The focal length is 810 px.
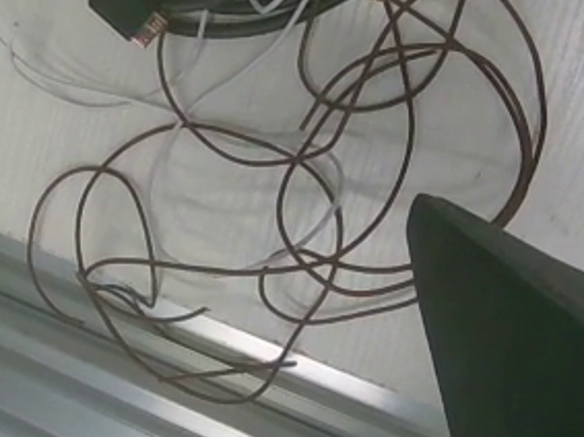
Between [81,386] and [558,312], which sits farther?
[81,386]

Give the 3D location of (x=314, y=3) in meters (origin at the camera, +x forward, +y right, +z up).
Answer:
(0.272, 0.008, 0.074)

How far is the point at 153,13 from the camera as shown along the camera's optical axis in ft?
0.86

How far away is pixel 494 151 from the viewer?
280 millimetres

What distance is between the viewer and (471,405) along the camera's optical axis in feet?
0.41

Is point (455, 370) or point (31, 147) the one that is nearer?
point (455, 370)

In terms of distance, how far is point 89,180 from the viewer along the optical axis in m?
0.31

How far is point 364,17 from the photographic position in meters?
0.27

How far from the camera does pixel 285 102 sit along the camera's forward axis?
0.945 feet

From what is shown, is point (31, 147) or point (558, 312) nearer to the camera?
point (558, 312)

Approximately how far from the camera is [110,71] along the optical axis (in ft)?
0.97

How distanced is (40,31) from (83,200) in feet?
0.22

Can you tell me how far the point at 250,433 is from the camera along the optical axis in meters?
0.33

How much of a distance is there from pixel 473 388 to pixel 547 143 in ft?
0.56

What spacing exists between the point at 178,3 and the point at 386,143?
0.286ft

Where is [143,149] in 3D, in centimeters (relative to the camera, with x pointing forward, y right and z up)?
(30.4, -5.7, 2.6)

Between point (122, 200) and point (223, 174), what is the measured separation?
43 mm

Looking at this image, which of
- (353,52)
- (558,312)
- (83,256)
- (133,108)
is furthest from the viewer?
(83,256)

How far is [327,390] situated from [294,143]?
0.317 ft

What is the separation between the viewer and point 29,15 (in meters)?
0.30

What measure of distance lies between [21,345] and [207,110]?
134 mm

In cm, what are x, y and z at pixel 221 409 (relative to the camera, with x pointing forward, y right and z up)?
(33.0, -2.9, -7.5)

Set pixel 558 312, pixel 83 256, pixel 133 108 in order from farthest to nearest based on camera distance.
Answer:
pixel 83 256 > pixel 133 108 > pixel 558 312
